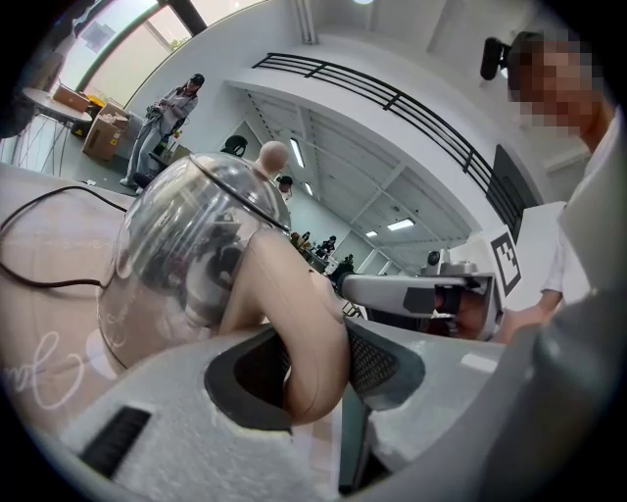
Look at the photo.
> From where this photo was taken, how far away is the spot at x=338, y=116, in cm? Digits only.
168.1
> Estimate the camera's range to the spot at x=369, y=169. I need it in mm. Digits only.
2683
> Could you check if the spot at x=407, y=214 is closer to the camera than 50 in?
No.
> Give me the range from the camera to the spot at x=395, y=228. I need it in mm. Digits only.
3689
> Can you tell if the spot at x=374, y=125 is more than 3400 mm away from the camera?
No.
